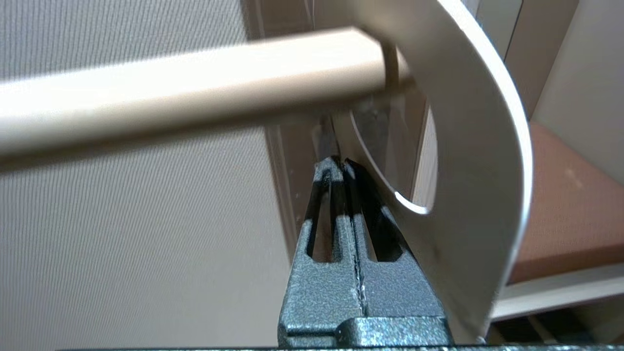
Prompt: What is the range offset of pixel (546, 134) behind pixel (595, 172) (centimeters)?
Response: 13.2 cm, approximately.

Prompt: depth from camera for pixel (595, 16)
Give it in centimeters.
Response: Somewhere near 71.2 cm.

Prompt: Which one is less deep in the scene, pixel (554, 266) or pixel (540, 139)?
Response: Pixel (554, 266), it seems.

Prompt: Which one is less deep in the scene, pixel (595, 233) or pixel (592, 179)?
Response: Pixel (595, 233) is in front.

